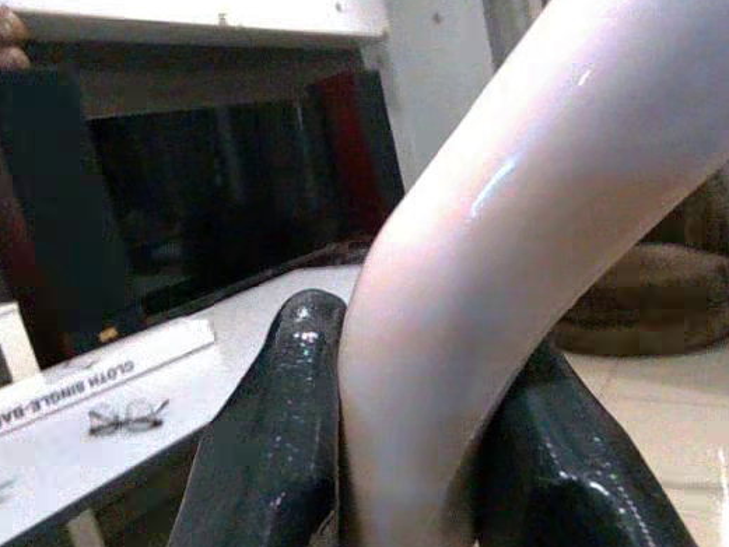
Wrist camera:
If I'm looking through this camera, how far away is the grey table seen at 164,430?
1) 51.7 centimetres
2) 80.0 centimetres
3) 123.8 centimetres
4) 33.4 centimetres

2) 80.0 centimetres

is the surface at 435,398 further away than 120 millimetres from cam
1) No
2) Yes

1) No

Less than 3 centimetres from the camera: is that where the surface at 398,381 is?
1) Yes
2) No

2) No

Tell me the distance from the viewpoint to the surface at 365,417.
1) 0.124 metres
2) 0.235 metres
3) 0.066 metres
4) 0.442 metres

3) 0.066 metres

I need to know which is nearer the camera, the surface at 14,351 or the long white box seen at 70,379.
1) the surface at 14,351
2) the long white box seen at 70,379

2) the long white box seen at 70,379

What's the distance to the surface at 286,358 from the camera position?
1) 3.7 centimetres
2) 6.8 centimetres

2) 6.8 centimetres

